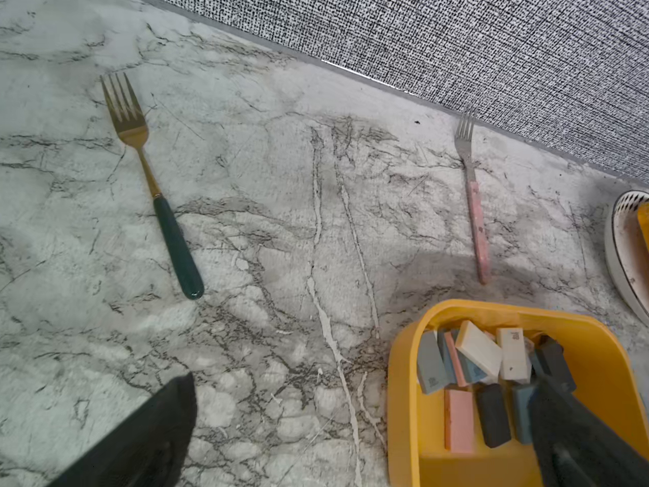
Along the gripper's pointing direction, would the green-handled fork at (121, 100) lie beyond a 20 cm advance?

yes

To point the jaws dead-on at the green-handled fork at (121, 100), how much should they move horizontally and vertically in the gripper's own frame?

20.2 cm to the left and 2.5 cm up

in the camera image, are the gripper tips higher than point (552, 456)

yes

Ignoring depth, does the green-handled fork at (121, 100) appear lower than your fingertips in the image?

no

